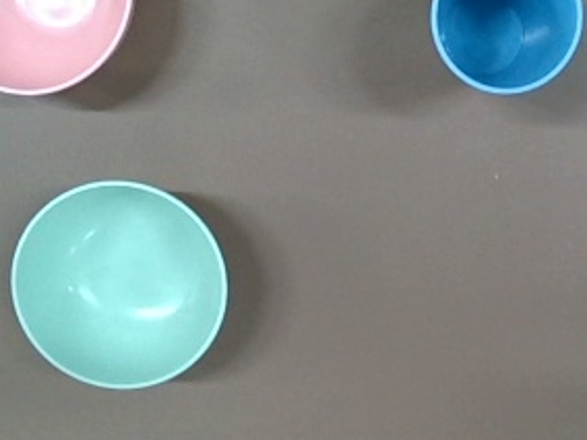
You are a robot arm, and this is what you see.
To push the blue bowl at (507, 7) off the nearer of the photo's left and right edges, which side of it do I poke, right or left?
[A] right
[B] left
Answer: [B]
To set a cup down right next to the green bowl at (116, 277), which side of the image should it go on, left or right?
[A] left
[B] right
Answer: [A]
